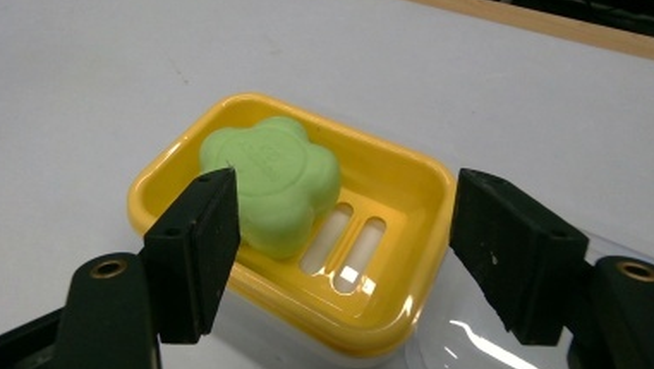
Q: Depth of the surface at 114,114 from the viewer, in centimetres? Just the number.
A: 23.8
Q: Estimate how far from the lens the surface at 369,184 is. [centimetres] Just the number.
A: 18.7
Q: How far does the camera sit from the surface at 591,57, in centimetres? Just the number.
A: 27.6
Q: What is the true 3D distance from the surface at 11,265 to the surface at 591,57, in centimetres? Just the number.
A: 38.3
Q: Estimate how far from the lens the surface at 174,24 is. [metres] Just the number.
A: 0.303
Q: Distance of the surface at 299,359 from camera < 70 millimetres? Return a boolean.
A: false
